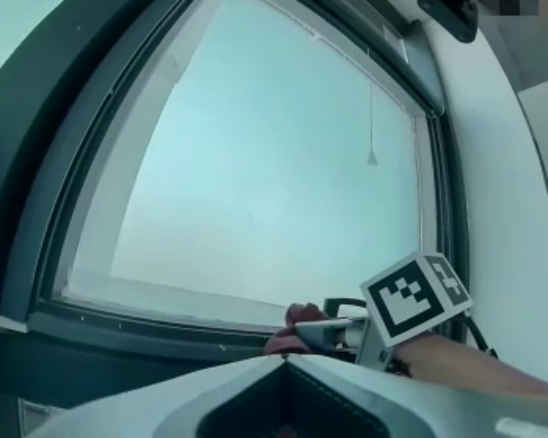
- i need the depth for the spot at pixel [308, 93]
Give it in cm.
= 50.0
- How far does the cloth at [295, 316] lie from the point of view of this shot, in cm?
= 29.2
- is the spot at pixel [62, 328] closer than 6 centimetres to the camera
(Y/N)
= N
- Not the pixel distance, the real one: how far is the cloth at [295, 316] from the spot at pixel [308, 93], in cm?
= 45.9
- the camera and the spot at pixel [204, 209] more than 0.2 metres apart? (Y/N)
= Y
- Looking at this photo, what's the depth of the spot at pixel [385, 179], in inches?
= 23.1
